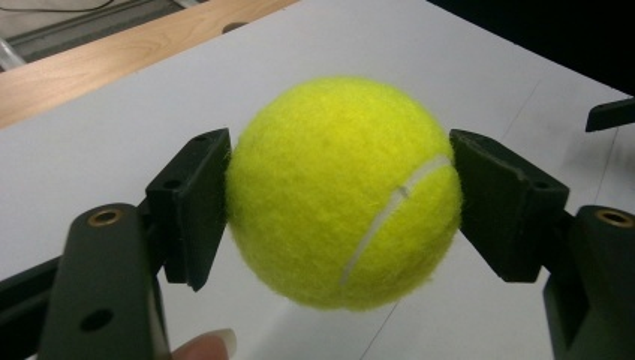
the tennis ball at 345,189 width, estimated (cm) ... 6.7
